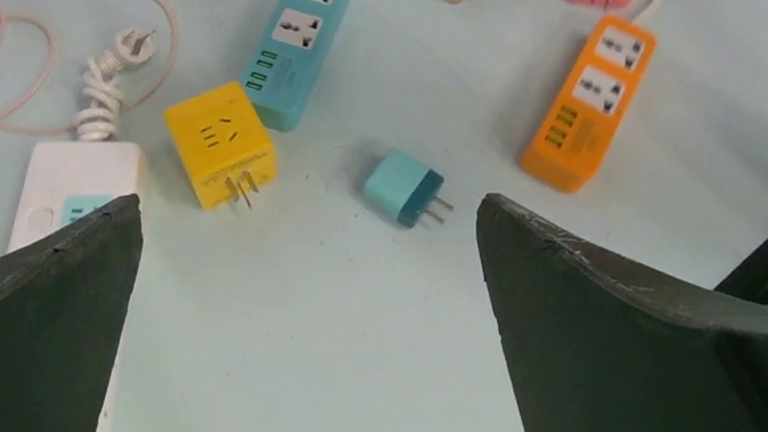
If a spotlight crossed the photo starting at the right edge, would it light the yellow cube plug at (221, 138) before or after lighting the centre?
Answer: After.
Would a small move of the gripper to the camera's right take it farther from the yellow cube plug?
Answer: Yes.
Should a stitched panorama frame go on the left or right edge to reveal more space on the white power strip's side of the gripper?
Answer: Left.
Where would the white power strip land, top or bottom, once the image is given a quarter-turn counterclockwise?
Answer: Bottom.
